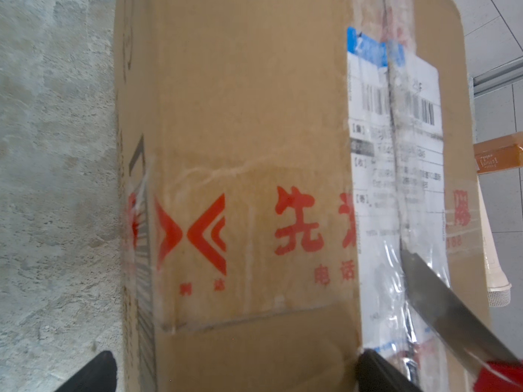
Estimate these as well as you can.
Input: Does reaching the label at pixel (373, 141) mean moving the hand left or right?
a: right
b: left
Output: a
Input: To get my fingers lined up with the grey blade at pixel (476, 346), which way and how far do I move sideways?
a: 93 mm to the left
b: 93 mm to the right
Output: b
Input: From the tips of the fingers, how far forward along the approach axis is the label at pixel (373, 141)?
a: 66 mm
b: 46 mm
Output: b
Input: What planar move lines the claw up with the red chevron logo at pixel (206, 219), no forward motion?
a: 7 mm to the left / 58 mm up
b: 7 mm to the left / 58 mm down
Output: a
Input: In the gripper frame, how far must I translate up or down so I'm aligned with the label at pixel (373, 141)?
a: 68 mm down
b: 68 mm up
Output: b
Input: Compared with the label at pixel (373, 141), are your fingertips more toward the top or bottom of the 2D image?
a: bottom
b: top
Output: a
